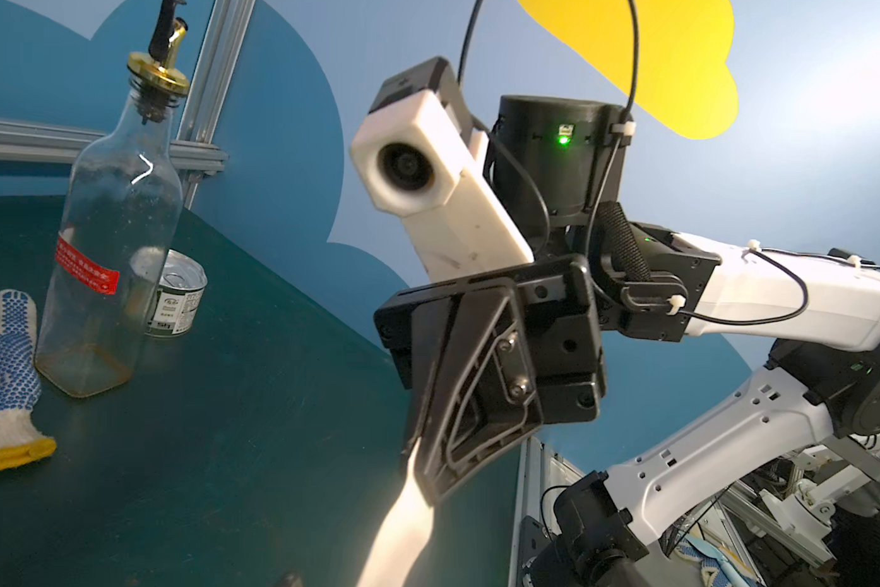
**what is distance of the red label to the camera**
30.8 centimetres.

**Tell me the end-effector-frame translation to the bottle.**
Left: 22.7 centimetres / up: 4.2 centimetres / forward: 23.7 centimetres.

**For alignment with the red label, would you move the gripper left or right?**
Left.

